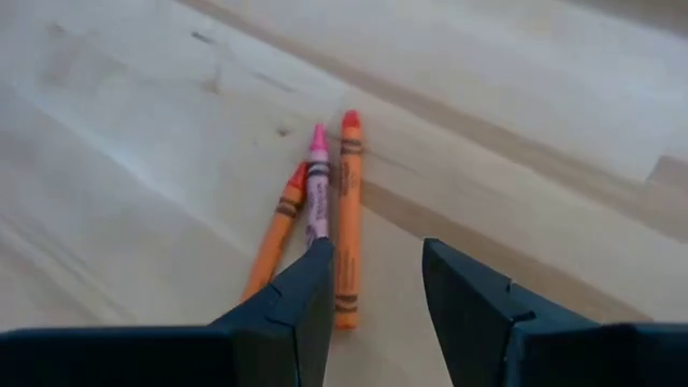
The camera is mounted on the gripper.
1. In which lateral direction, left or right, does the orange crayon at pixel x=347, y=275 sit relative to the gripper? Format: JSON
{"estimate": "left"}
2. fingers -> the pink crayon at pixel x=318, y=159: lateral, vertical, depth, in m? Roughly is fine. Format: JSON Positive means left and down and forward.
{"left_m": 0.02, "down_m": -0.02, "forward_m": 0.05}
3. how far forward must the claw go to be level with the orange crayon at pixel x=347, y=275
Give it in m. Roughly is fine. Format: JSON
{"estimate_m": 0.02}
